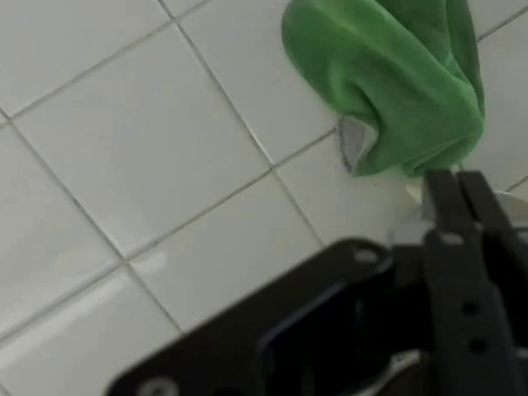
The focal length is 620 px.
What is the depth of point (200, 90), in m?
0.383
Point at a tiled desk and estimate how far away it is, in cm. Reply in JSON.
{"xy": [80, 144], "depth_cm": 37.5}
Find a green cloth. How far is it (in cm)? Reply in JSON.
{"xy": [397, 50], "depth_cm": 37.0}
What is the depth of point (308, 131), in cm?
40.6
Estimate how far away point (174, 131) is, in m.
0.386
